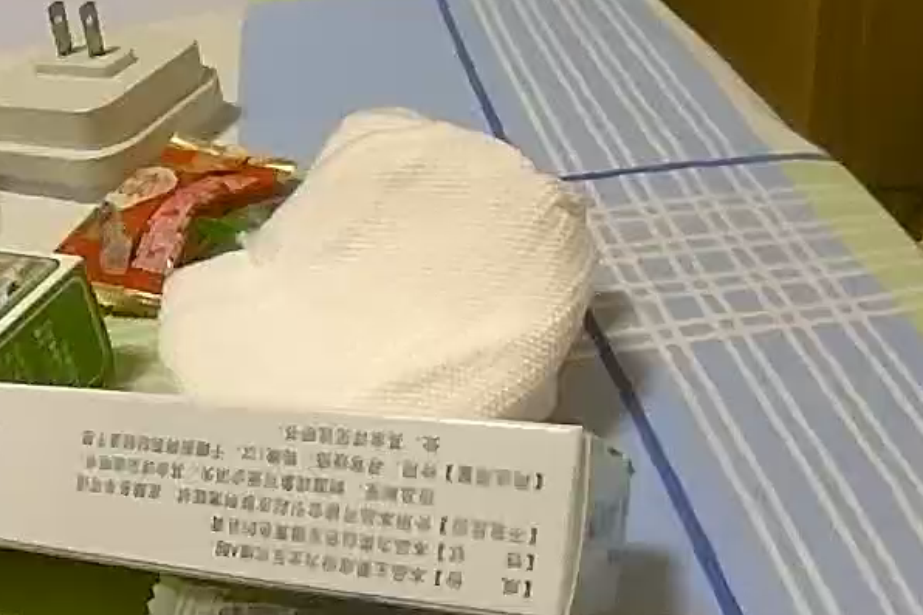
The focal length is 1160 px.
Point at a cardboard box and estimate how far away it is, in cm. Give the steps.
Position in the image: (383, 508)
Opposite edges: (237, 582), (252, 408)
Span in the image = √((252 − 237)² + (582 − 408)²) = 175 px
True span ≈ 2.5 cm
Distance = focal length × true span ÷ span in the image = 1160 × 2.5 ÷ 175 = 16.6 cm
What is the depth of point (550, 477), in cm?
14.6
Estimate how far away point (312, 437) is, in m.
0.16
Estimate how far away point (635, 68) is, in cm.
35.9
